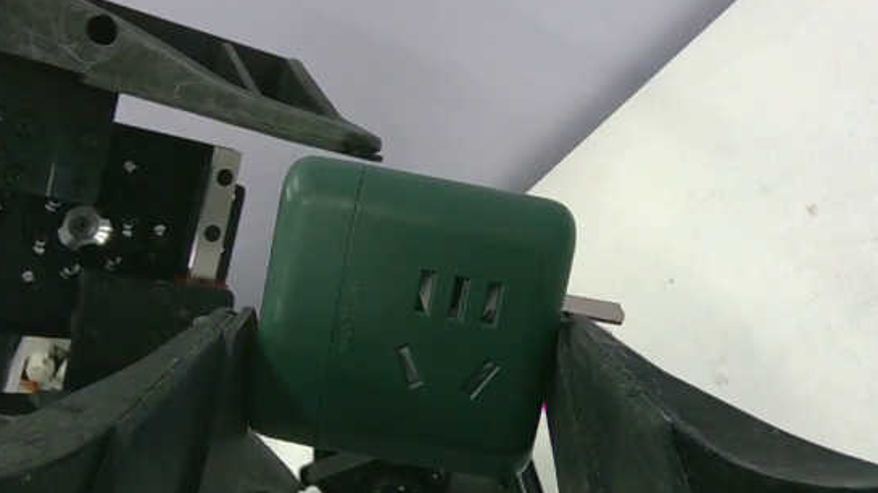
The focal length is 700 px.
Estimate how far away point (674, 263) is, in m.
0.488
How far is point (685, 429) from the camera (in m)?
0.081
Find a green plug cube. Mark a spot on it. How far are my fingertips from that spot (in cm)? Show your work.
Where the fingertips would meet: pixel (399, 325), depth: about 14.9 cm
Green plug cube: pixel (421, 263), depth: about 12.8 cm
Forward = object depth - fingertip depth = 12.8 - 14.9 = -2.1 cm
Right of the fingertips: about 0.4 cm
Down from the fingertips: about -1.4 cm
Total distance = sqrt(forward^2 + right^2 + down^2) = sqrt((-2.1)^2 + 0.4^2 + (-1.4)^2) = 2.6 cm
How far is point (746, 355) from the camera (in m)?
0.410
